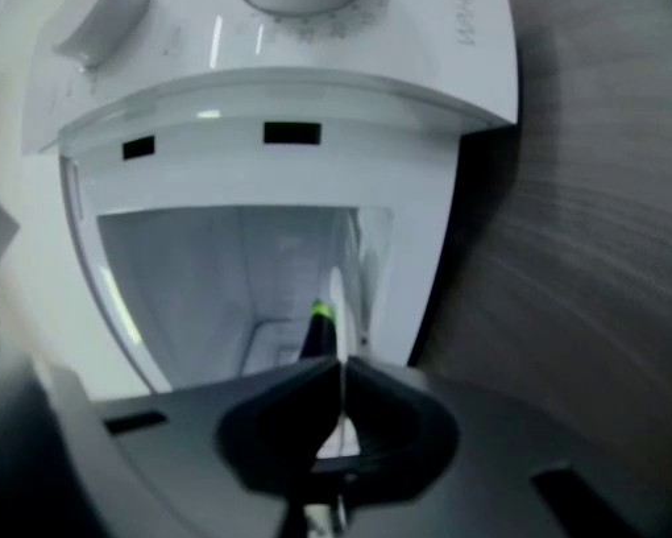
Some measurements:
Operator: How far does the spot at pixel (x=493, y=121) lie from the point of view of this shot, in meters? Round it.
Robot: Approximately 0.05 m
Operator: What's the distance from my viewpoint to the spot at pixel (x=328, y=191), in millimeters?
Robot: Approximately 86 mm
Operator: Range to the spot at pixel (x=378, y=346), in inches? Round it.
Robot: Approximately 5 in
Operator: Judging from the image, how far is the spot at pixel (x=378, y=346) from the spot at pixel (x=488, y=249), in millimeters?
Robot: Approximately 92 mm
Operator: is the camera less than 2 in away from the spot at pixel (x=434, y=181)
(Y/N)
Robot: N
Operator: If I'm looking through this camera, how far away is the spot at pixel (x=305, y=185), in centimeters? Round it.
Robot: Approximately 8 cm
